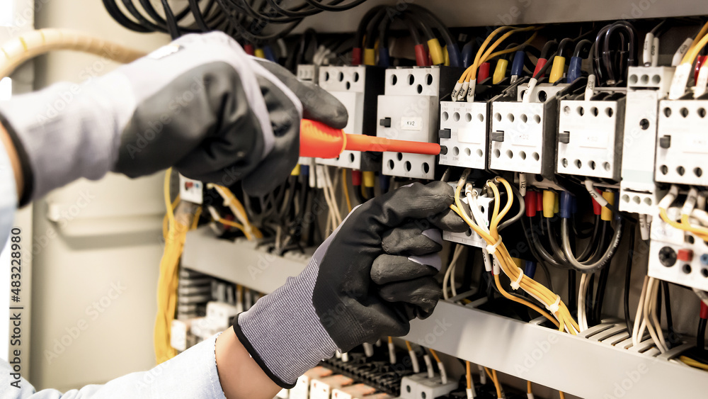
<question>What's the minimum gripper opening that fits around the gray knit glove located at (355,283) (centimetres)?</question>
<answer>Around 9 centimetres, I'd say.</answer>
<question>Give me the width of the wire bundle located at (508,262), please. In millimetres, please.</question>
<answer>I'd estimate 18 millimetres.</answer>
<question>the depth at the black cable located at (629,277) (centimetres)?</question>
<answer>Close to 72 centimetres.</answer>
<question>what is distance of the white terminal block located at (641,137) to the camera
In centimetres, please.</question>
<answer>63 centimetres.</answer>
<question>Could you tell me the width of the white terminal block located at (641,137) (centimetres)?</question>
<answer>My estimate is 2 centimetres.</answer>
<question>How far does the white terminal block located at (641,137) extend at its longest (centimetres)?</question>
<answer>I make the white terminal block located at (641,137) about 10 centimetres.</answer>
